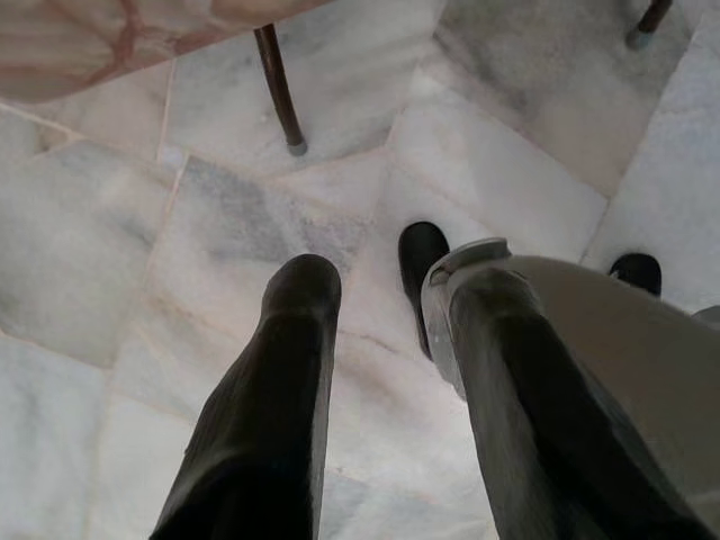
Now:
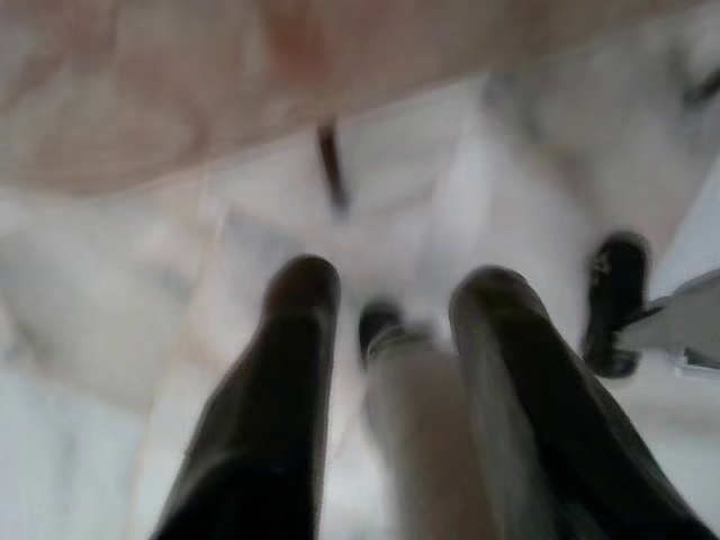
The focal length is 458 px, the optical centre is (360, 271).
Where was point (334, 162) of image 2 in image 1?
[281, 91]
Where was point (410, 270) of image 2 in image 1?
[368, 213]
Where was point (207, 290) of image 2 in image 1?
[167, 239]
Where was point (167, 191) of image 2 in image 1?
[126, 141]
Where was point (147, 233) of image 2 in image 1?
[108, 183]
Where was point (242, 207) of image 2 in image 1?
[201, 155]
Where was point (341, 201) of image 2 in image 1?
[297, 147]
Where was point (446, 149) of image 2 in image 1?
[400, 92]
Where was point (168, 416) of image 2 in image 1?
[130, 369]
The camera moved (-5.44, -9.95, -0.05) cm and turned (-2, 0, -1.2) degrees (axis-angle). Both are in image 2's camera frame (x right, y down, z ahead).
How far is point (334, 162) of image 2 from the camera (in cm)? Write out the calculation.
Same point in image 1: (281, 91)
Lens distortion: small
With the camera's turn undone = (281, 91) rotated by (2, 0, 1.2) degrees = (284, 71)
Shift in y = 71 - 162 = -91 px
Pixels from centre = 71 - 271 = -200 px
Depth = (focal length · move down - pixels from centre · move ahead) / shift = (458 · (-9.95) - (-200) · (-0.05)) / (-91) = (-4557.1 - 10) / (-91) = -4567.1 / (-91) = 50.2 cm
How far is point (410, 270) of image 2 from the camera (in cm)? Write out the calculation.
Same point in image 1: (368, 213)
Lens distortion: small
With the camera's turn undone = (368, 213) rotated by (2, 0, 1.2) degrees = (369, 197)
Shift in y = 197 - 270 = -73 px
Pixels from centre = 197 - 271 = -74 px
Depth = (focal length · move down - pixels from centre · move ahead) / shift = (458 · (-9.95) - (-74) · (-0.05)) / (-73) = (-4557.1 - 3.7) / (-73) = -4560.8 / (-73) = 62.5 cm
